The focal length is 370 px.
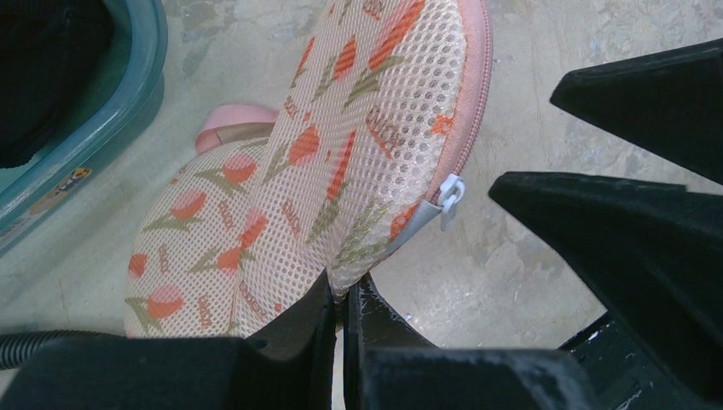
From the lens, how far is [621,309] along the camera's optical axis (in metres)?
0.105

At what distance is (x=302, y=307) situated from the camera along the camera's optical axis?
0.101 metres

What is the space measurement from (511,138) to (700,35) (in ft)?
0.716

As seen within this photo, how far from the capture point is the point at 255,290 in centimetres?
15.6

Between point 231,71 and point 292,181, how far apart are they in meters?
0.193

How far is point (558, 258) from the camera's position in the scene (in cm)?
32.2

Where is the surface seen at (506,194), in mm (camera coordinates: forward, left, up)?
(110, -42, 4)

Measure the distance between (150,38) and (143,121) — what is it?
97 millimetres

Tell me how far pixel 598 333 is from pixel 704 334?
10.45 inches

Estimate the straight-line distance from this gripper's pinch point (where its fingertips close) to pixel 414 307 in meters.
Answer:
0.176

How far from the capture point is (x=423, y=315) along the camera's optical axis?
0.307 m

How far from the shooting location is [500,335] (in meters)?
0.313

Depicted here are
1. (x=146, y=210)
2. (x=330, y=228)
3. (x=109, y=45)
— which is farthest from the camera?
(x=146, y=210)

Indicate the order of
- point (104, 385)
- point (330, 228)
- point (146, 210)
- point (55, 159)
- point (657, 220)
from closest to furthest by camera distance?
1. point (104, 385)
2. point (657, 220)
3. point (330, 228)
4. point (55, 159)
5. point (146, 210)

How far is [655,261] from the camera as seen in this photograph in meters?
0.089

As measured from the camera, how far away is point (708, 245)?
73mm

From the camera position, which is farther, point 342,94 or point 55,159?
point 55,159

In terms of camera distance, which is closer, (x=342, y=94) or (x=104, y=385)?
(x=104, y=385)

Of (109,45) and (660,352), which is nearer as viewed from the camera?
(660,352)

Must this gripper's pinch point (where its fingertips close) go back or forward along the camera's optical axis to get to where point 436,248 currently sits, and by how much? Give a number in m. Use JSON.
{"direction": "forward", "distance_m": 0.163}

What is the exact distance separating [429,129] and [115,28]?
275 mm

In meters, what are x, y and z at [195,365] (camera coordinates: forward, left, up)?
(0.032, 0.015, -0.014)

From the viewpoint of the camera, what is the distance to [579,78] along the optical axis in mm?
123

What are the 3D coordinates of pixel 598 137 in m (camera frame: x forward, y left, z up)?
(0.332, -0.212, 0.065)

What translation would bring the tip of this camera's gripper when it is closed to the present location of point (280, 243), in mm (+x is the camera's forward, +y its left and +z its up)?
(4, 28, 10)

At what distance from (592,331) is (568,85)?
0.277 metres

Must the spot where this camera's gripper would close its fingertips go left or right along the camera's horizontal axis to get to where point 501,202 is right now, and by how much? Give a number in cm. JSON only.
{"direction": "right", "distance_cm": 5.0}
